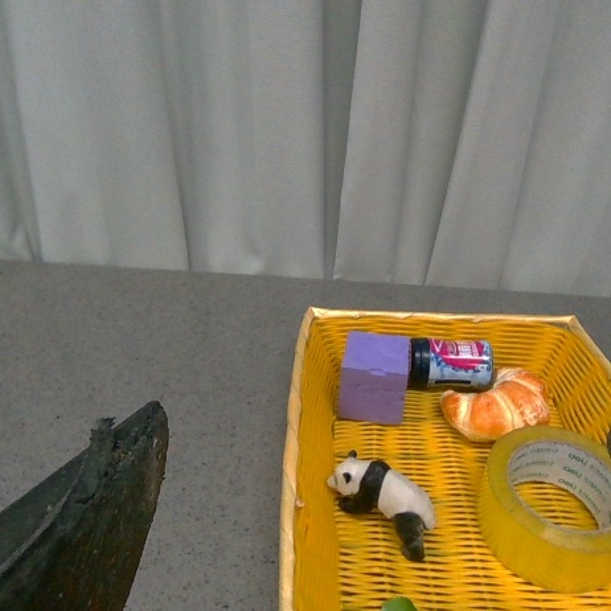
Give me the fingertip distance to the yellow tray at (343, 565). Give it in meters.
0.301 m
